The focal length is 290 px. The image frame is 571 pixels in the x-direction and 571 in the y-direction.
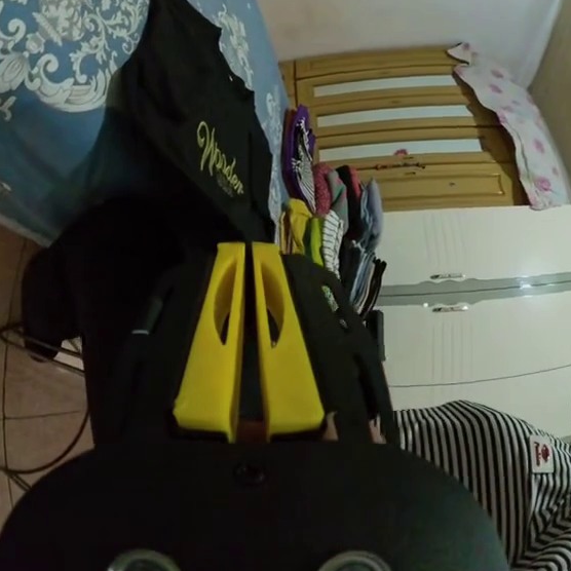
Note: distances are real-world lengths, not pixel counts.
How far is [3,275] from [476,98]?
3.290 m

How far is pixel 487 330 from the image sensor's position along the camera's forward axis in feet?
5.436

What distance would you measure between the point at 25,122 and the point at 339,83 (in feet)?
9.150

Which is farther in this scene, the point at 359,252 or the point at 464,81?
the point at 464,81

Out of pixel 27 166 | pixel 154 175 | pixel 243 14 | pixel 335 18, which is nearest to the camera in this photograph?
pixel 27 166

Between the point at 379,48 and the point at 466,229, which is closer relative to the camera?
the point at 466,229

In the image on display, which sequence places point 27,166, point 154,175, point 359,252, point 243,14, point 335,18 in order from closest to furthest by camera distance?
point 27,166, point 154,175, point 243,14, point 359,252, point 335,18

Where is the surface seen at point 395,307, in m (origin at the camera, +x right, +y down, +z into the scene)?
(0.713, 0.148, 1.817)

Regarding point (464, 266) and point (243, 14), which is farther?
point (464, 266)

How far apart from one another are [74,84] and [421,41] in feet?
10.793

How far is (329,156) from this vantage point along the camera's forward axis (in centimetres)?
219.7

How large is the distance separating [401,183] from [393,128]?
52.5 cm

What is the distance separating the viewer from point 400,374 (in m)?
1.772

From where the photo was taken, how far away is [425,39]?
2.031m

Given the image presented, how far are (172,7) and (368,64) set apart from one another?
2706 millimetres

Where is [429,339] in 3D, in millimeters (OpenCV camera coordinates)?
(927, 354, 1746)

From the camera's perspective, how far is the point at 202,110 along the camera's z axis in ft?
1.423

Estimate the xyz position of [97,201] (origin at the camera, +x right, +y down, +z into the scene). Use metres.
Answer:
(-0.254, -0.110, 0.327)

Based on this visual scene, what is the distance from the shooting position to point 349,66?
7.401 ft

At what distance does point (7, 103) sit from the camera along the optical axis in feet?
0.485

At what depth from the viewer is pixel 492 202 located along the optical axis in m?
1.828

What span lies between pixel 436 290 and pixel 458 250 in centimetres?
31.3

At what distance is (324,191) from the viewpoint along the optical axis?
1520 millimetres
